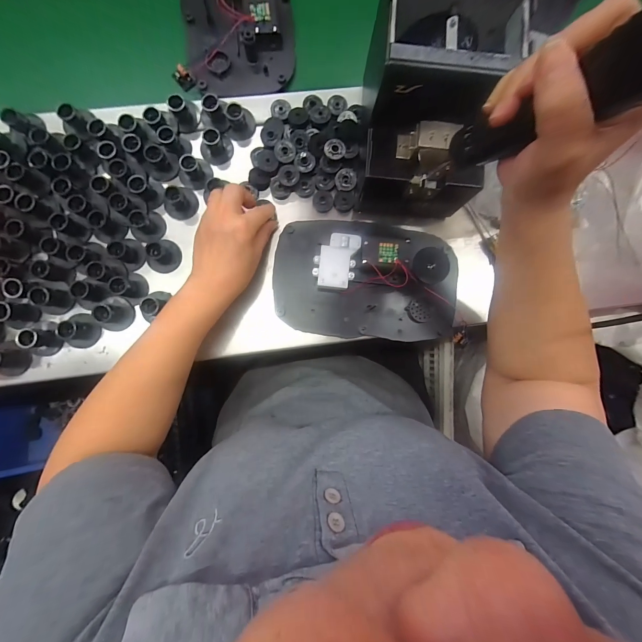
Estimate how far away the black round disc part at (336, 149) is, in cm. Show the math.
Edges: (323, 149), (346, 149)
Real size ≈ 2.9 cm
Size in the image = 346 − 323 = 23 px
Focal length ≈ 290 px
Depth = focal length × real size / size in the image = 290 × 2.9 / 23 = 36.6 cm
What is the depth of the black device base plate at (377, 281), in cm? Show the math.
Edges: (272, 275), (457, 286)
Real size ≈ 22.7 cm
Size in the image = √((457 − 272)² + (286 − 275)²) = 185 px
Depth = focal length × real size / size in the image = 290 × 22.7 / 185 = 35.6 cm
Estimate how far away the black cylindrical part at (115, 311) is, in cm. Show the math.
Edges: (91, 313), (135, 313)
Real size ≈ 5.3 cm
Size in the image = 135 − 91 = 44 px
Depth = focal length × real size / size in the image = 290 × 5.3 / 44 = 34.9 cm
